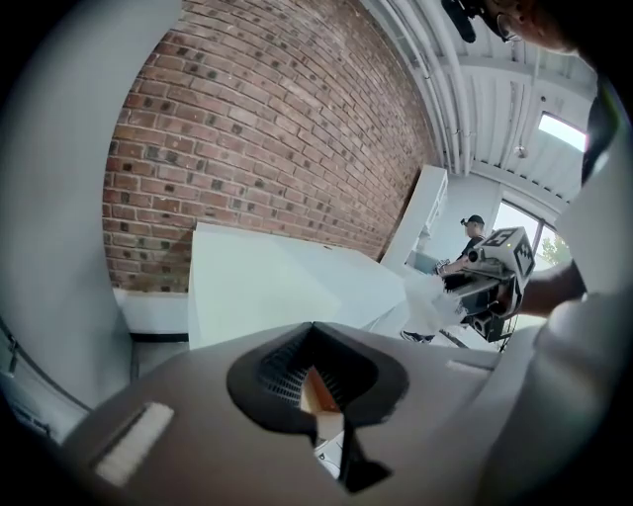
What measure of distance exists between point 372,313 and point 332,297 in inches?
8.71

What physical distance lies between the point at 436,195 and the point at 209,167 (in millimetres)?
1886

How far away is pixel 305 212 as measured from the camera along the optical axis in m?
0.828

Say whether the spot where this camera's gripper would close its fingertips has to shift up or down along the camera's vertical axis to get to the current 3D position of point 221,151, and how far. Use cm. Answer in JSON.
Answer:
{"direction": "up", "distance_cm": 43.8}

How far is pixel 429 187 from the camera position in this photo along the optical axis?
4.236 ft

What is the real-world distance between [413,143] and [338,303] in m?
1.765

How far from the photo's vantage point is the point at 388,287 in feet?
2.428

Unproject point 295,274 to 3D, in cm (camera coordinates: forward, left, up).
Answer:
(33.8, 4.2, -5.3)

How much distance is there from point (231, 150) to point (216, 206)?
0.770ft

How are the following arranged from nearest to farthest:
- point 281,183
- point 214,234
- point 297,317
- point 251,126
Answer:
1. point 297,317
2. point 214,234
3. point 251,126
4. point 281,183

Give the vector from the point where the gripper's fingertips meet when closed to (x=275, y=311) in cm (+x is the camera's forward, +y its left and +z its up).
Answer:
(9.7, 6.4, -3.6)

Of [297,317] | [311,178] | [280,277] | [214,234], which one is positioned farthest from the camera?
[311,178]

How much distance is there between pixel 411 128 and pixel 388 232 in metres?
1.120

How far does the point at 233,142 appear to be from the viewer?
0.466 meters

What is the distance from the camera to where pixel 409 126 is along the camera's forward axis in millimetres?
994

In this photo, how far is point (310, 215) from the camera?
858 millimetres

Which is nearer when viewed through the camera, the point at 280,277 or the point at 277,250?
the point at 280,277

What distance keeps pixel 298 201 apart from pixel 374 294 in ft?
1.932

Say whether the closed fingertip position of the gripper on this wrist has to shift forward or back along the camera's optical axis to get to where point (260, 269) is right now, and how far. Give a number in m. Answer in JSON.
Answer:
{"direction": "forward", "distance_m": 0.187}

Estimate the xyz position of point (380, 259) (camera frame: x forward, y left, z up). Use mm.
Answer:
(1811, -860, -106)

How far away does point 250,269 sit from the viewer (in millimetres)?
281

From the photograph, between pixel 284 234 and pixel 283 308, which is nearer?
pixel 283 308

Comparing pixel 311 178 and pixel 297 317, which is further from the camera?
pixel 311 178

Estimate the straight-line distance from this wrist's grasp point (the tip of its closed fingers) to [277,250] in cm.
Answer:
34.2

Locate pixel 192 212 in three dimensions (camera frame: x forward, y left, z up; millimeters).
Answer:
(497, 491, 156)

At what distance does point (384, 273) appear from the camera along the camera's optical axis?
968 millimetres

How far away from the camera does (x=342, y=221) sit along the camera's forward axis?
3.449ft
